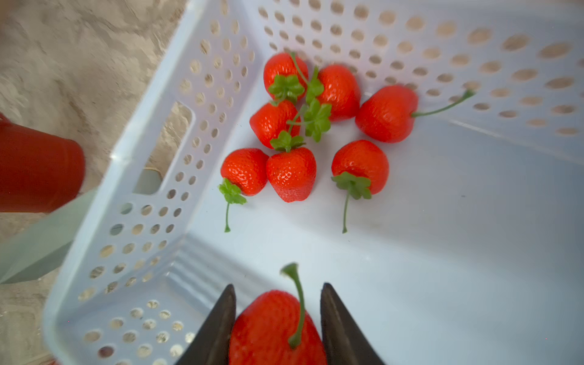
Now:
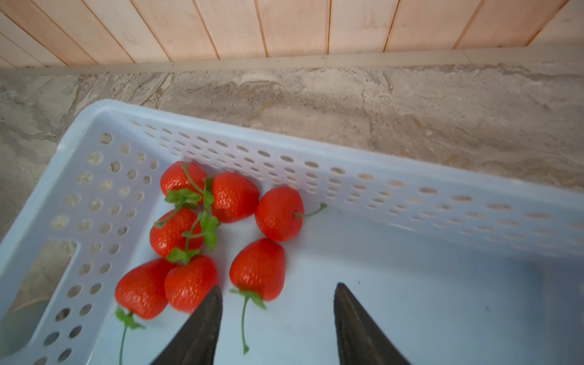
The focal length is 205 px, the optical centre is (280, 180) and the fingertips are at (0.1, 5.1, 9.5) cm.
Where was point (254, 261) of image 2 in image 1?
[364, 152]
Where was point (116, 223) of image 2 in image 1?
[219, 107]
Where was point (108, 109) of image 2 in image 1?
out of view
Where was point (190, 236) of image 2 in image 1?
[296, 124]
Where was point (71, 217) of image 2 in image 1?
[193, 85]
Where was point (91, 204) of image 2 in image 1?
[206, 78]
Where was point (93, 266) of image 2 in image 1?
[200, 142]
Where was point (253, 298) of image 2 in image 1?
[357, 188]
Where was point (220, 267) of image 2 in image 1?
[319, 163]
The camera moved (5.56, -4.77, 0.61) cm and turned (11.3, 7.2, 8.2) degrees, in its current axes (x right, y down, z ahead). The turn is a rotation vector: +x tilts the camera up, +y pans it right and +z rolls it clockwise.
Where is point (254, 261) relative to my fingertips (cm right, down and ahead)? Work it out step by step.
Match in image 1: (364, 152)
Lens distortion: small
Corrected for the turn = (364, 152) rotated by (-11.3, -7.2, -8.2) degrees = (333, 184)
Parallax in x = 333 - 254 = 79 px
Pixels from centre = 333 - 280 = 53 px
Depth = (focal length · move right - pixels from centre · move ahead) / parallax = (205 · 5.56 - 53 · 0.61) / 79 = (1139.8 - 32.33) / 79 = 1107.47 / 79 = 14.0 cm
Right of the camera ≈ -1.8 cm
Down from the camera ≈ 5.2 cm
From the fingertips = (right, down, depth) - fingertips = (-1.8, 5.2, 14.0) - (0.1, 5.1, 9.5) = (-1.9, 0.1, 4.5) cm
Between the fingers? no
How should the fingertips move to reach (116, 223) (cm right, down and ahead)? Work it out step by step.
Match in image 1: (219, 107)
Lens distortion: small
Corrected for the turn = (219, 107) rotated by (-11.3, -7.2, -8.2) degrees = (186, 159)
Parallax in x = 186 - 116 = 70 px
Pixels from centre = 186 - 280 = -94 px
Depth = (focal length · move right - pixels from centre · move ahead) / parallax = (205 · 5.56 - (-94) · 0.61) / 70 = (1139.8 - (-57.34)) / 70 = 1197.14 / 70 = 17.1 cm
Right of the camera ≈ -13.6 cm
Down from the camera ≈ 3.4 cm
From the fingertips = (right, down, depth) - fingertips = (-13.6, 3.4, 17.1) - (0.1, 5.1, 9.5) = (-13.7, -1.7, 7.6) cm
Between the fingers? no
